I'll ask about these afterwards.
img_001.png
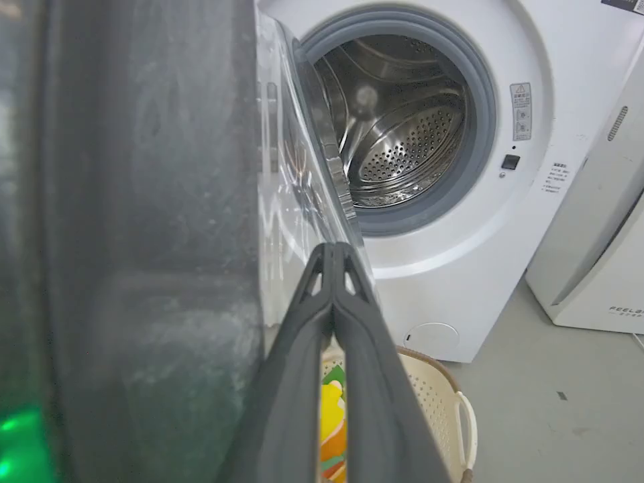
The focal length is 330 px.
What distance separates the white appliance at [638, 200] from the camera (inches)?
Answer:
25.7
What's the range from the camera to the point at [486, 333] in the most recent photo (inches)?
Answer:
26.0
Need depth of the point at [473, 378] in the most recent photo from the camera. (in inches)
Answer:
28.4
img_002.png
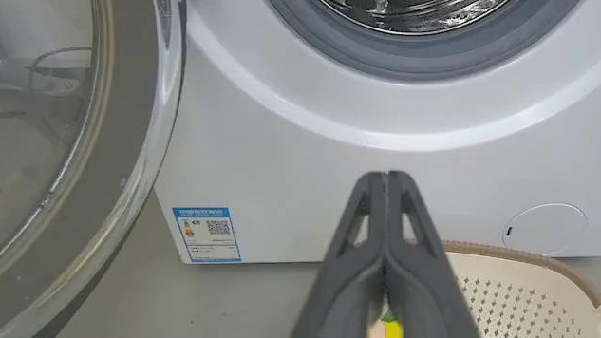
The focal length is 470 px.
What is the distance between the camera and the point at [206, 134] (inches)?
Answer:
21.0
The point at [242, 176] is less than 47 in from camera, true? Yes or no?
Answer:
yes
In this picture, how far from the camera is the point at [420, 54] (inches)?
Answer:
18.4
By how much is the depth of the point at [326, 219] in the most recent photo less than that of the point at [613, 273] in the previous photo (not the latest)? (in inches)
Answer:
5.2
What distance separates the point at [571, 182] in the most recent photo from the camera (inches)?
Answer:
20.6
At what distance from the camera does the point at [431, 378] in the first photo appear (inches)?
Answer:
22.2
